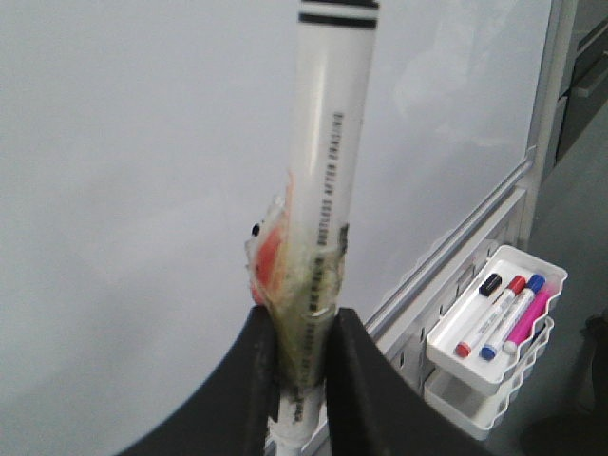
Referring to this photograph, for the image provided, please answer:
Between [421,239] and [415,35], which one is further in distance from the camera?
[421,239]

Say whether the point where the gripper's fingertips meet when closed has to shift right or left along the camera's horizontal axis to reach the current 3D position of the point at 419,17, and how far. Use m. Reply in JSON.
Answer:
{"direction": "right", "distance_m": 0.074}

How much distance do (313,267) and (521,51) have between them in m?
0.443

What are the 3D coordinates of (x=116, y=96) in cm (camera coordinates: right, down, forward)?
(-6.9, -4.1, 17.2)

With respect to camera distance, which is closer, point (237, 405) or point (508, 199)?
point (237, 405)

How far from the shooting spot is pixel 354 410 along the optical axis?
77mm

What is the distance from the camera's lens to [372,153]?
12.31 inches

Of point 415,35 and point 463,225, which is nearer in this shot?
point 415,35

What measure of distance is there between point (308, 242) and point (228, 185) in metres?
0.136

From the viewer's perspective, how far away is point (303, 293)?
9.9 centimetres

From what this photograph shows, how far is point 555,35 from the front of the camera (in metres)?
0.492

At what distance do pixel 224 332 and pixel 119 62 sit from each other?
0.490 feet

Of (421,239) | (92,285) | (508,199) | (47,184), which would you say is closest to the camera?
(47,184)

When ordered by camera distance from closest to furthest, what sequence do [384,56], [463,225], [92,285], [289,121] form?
[92,285] → [289,121] → [384,56] → [463,225]

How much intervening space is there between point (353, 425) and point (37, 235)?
0.138 metres

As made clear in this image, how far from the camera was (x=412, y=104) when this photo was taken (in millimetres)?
332

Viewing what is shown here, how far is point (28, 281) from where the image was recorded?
0.553ft

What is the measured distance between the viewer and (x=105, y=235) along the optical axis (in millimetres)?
185

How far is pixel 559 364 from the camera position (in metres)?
1.292

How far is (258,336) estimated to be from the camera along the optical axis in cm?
9.5

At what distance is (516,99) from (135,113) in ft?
1.402

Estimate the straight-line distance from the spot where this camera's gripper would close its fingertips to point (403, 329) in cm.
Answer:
35.7

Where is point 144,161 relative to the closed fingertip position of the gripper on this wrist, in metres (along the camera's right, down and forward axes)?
(-0.063, -0.052, 0.072)

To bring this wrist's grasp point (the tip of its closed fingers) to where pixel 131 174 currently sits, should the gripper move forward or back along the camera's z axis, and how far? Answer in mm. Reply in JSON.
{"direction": "forward", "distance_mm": 69}

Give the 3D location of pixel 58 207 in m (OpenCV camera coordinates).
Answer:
(-0.088, -0.001, 0.169)

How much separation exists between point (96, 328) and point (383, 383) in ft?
0.501

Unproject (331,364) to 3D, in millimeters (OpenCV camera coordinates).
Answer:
(6, 33, 100)
